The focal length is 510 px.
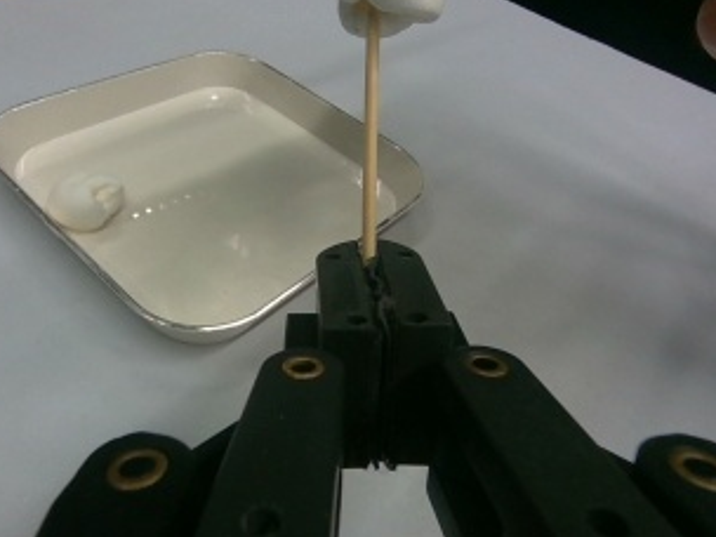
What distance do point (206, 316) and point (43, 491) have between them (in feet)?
0.240

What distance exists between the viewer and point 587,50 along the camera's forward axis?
0.443m

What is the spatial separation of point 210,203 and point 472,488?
0.600 ft

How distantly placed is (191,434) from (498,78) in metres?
0.323

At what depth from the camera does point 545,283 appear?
0.784 ft

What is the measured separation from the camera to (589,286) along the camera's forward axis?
0.804ft

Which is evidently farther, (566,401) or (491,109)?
(491,109)

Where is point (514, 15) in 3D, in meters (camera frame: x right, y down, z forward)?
(0.138, -0.225, 0.465)

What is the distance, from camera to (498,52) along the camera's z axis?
0.403 metres

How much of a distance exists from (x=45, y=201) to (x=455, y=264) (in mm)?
178

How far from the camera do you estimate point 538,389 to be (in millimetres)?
70

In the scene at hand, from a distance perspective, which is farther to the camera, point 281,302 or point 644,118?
point 644,118

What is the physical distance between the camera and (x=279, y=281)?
203mm

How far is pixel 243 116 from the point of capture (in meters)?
0.273

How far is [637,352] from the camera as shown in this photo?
0.735ft

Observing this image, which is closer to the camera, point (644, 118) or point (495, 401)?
point (495, 401)

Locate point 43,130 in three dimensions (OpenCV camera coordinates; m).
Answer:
(-0.143, -0.063, 0.221)

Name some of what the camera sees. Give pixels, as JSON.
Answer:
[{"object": "shallow cream tray", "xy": [203, 323]}, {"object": "thin wooden skewer", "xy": [368, 137]}]
